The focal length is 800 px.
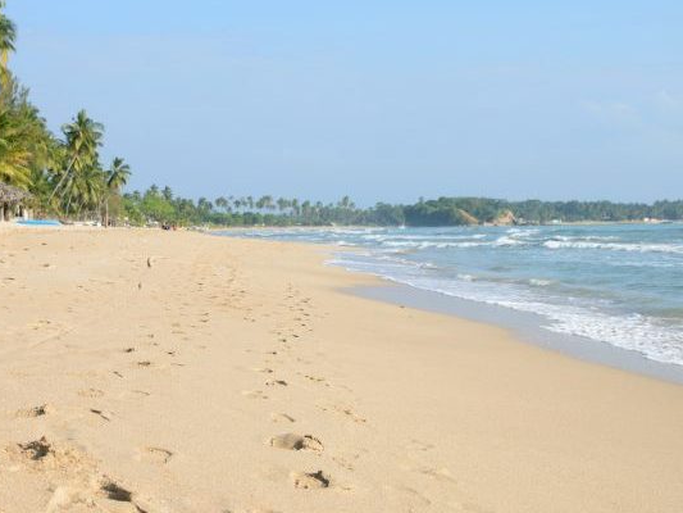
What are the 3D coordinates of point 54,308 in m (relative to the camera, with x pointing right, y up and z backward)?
(-2.80, -0.51, -7.64)

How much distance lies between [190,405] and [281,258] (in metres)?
21.4

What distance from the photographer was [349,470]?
127 inches

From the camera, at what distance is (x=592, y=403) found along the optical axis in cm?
543

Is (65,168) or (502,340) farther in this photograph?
(65,168)

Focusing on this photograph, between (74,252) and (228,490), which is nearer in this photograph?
(228,490)

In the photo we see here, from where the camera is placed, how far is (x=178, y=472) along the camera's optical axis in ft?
9.67

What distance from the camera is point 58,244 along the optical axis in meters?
21.3

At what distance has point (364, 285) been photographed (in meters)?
15.7

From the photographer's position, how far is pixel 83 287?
986 cm

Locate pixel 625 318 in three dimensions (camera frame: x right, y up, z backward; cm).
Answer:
(362, -79, -1043)

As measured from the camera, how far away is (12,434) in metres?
3.17

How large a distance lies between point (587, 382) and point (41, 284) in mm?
6768

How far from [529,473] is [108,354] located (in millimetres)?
2973

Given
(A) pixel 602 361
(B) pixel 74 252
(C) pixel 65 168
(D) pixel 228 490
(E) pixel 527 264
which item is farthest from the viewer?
(C) pixel 65 168

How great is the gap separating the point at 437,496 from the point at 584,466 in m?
1.04

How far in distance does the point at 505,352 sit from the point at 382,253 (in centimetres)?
2518

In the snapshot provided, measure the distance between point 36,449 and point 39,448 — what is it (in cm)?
1

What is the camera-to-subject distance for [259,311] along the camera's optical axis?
9273 millimetres

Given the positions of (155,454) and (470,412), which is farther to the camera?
(470,412)

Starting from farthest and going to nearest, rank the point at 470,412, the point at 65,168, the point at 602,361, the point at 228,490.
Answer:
the point at 65,168
the point at 602,361
the point at 470,412
the point at 228,490

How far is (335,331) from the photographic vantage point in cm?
819

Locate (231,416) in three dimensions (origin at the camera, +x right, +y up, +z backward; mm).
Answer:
(-546, -789, -3928)
